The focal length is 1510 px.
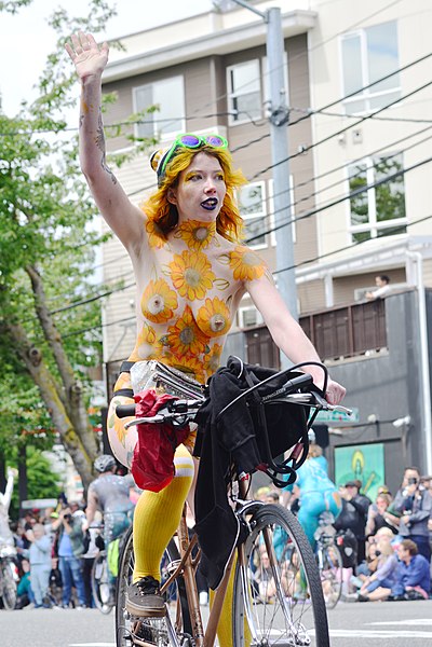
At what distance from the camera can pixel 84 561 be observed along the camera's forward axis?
837 inches

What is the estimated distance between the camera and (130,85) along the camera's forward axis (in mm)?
44031

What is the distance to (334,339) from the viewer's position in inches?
1226

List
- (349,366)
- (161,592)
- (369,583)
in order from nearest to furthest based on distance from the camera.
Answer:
(161,592) < (369,583) < (349,366)

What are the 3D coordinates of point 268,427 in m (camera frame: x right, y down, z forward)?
(0.17, 0.34, 4.99)

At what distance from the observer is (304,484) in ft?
52.0

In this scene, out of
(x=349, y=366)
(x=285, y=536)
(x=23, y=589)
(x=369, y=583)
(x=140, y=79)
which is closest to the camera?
(x=285, y=536)

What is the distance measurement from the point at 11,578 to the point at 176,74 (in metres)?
22.5

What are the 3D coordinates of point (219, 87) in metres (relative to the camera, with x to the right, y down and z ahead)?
(0.10, -6.42, 41.09)

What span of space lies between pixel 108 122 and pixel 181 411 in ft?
130

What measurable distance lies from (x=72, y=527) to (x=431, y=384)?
9068mm

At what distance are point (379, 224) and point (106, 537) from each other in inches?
844

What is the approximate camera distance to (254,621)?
504 cm

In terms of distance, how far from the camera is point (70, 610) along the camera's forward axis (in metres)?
16.8

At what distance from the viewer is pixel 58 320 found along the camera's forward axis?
4778cm

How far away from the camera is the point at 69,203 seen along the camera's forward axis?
31250mm

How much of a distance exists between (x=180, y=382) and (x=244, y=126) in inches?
1398

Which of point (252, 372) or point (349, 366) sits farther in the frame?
point (349, 366)

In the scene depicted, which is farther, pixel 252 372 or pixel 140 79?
pixel 140 79

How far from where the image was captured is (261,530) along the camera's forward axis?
16.3 feet

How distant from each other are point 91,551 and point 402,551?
166 inches

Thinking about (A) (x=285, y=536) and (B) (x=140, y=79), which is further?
(B) (x=140, y=79)

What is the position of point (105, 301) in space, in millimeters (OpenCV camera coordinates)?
(-3428, -686, 46750)
